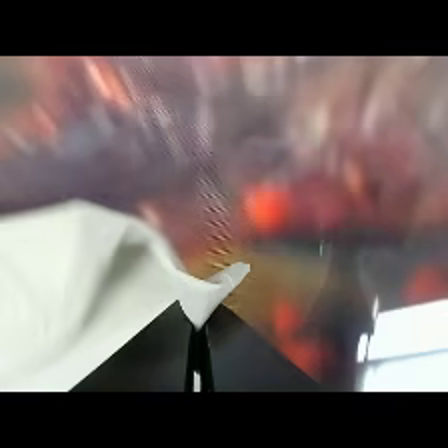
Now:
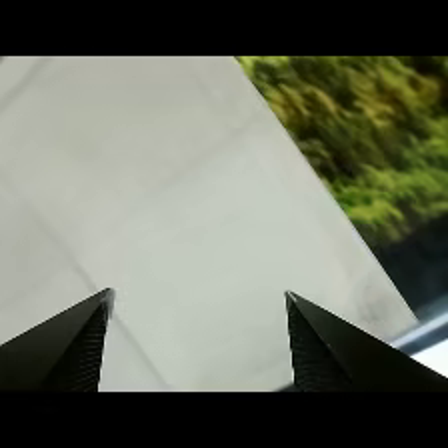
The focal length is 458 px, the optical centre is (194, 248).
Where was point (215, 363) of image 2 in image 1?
out of view
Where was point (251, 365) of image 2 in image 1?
out of view
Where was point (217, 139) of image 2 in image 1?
out of view
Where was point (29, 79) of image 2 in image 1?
out of view
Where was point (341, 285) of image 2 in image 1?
out of view
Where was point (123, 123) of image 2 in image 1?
out of view
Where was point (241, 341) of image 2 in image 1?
out of view
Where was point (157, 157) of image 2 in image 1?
out of view
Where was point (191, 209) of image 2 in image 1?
out of view
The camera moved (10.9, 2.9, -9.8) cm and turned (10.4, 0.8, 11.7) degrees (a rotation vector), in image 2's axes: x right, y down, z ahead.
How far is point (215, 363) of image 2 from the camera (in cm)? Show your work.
Match in image 1: out of view, so can't triangulate
Depth by eye ≈ 28.8 cm
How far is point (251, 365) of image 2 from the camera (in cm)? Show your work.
Match in image 1: out of view, so can't triangulate
Depth by eye ≈ 28.4 cm
